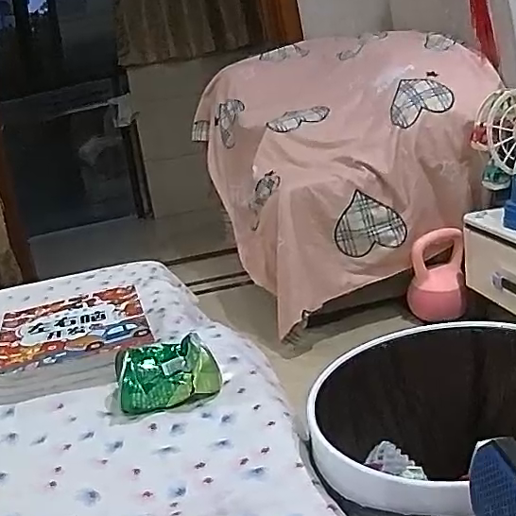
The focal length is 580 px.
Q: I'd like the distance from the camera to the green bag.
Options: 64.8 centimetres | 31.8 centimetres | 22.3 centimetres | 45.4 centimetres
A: 45.4 centimetres
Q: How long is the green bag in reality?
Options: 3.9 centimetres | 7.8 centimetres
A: 7.8 centimetres
